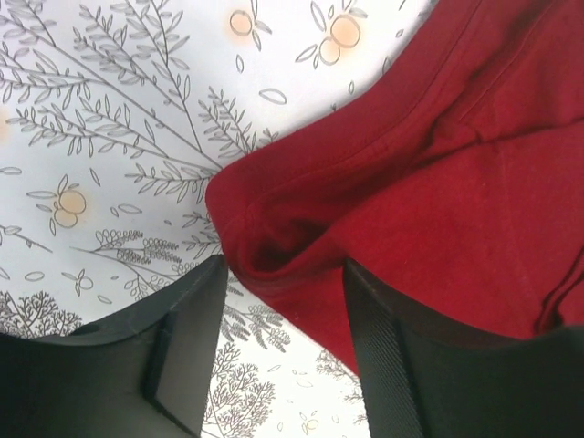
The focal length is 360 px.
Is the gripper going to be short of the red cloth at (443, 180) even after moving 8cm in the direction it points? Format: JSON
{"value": false}

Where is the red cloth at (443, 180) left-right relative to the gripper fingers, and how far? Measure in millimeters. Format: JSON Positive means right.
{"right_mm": 73}

